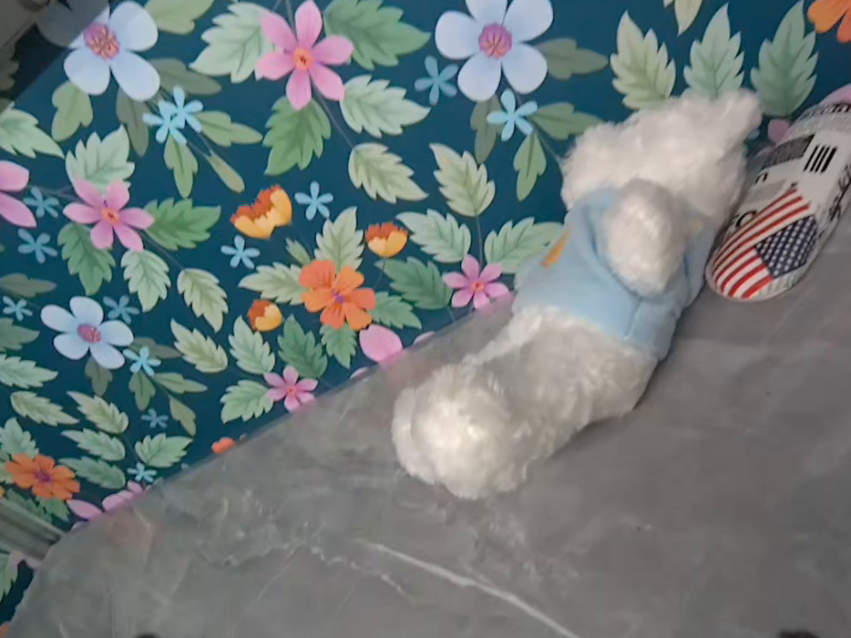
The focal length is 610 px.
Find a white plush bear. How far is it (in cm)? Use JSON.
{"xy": [517, 390], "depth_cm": 31.5}
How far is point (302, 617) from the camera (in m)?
0.452
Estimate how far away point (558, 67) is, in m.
0.460
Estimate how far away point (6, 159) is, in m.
0.517
